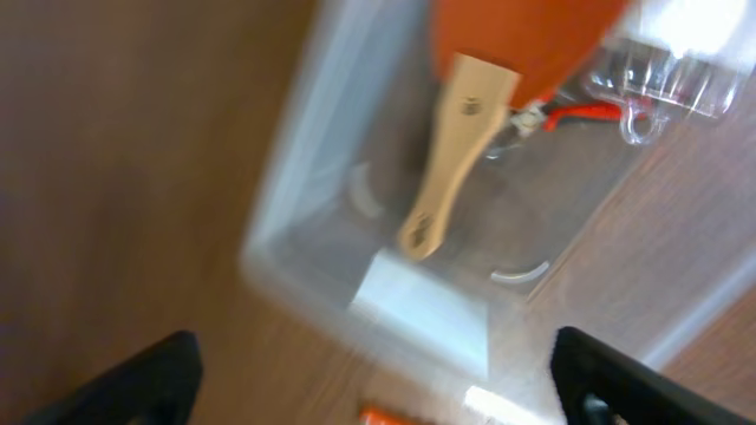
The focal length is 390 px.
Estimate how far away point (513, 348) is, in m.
0.292
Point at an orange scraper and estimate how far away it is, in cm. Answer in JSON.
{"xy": [513, 45], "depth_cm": 20.2}
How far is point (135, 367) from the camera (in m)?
0.072
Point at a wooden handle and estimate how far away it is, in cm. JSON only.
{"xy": [470, 106], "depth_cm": 21.7}
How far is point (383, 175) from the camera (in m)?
0.272
